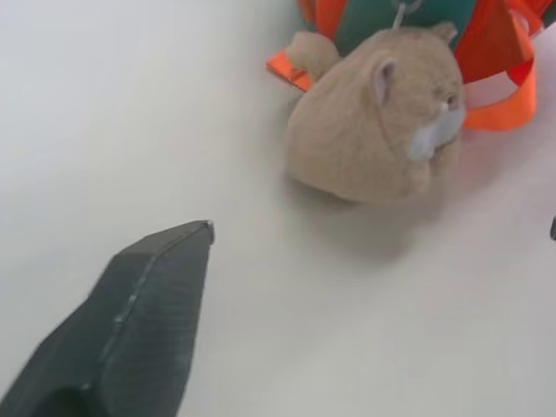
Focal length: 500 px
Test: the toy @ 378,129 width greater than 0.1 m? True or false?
False
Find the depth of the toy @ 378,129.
About 18.0 cm
